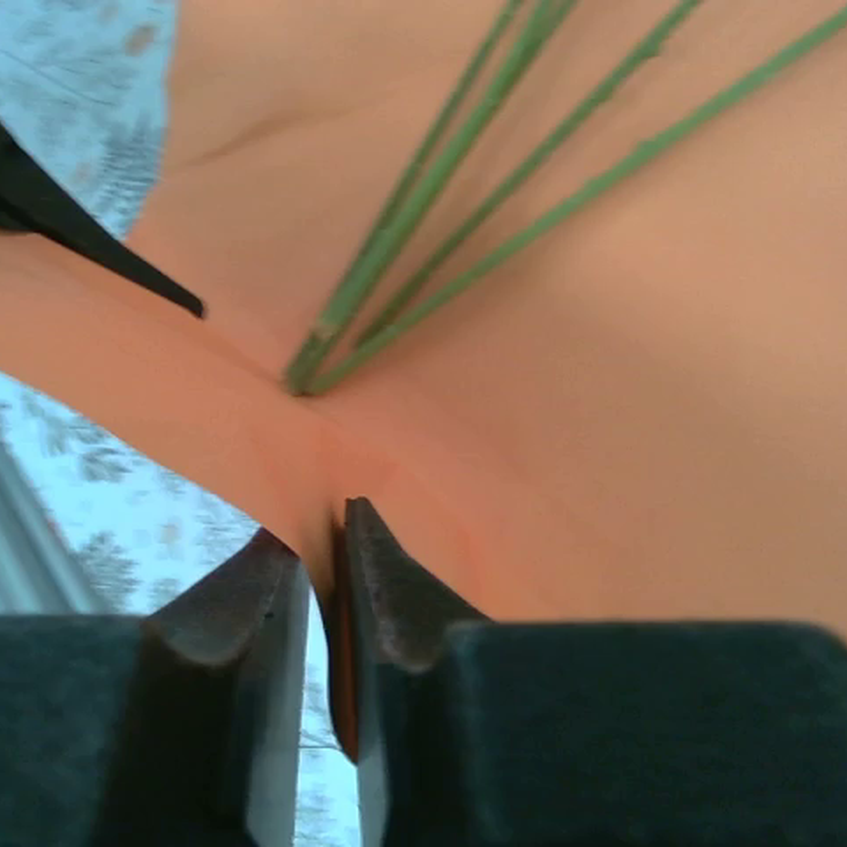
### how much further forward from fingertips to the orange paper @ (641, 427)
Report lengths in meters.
0.049

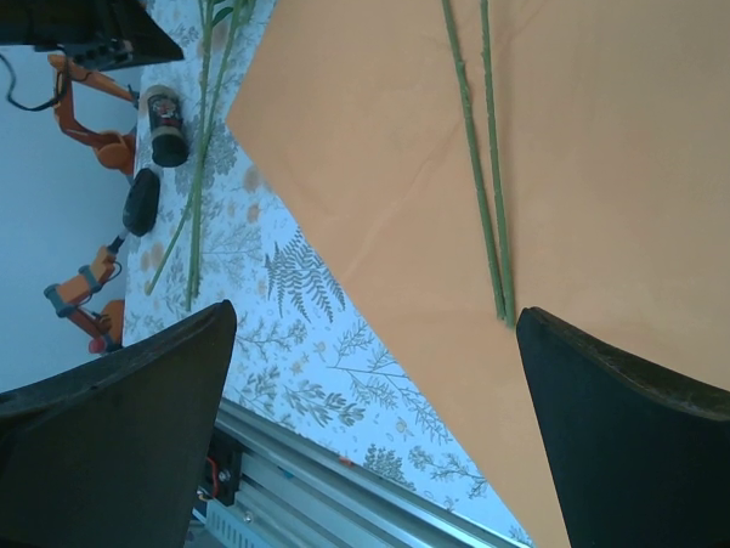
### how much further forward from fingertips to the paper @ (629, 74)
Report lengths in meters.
0.175

